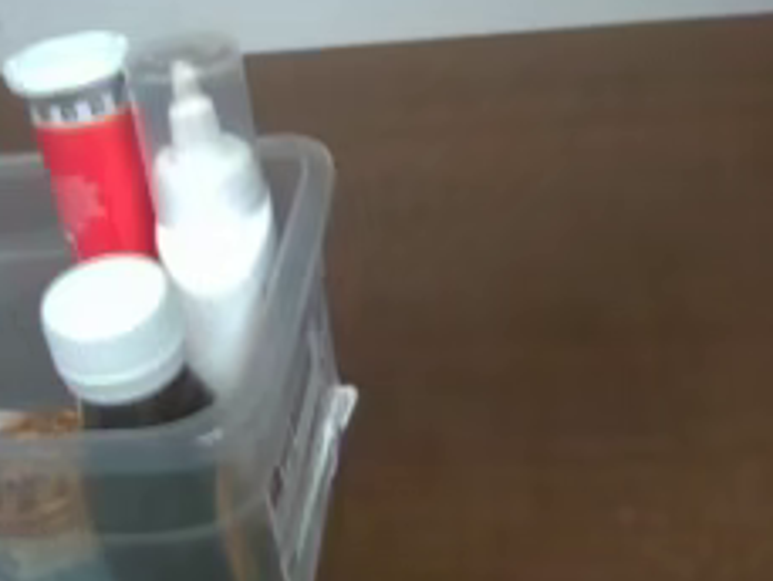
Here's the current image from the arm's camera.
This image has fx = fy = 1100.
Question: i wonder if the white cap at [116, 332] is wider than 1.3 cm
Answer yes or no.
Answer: yes

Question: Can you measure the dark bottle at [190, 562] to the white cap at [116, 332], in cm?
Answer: approximately 5.8 cm

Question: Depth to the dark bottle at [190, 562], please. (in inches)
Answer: approximately 10.4 in

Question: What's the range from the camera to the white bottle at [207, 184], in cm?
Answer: approximately 28.8 cm

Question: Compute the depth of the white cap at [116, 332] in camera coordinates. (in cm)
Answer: approximately 26.8 cm

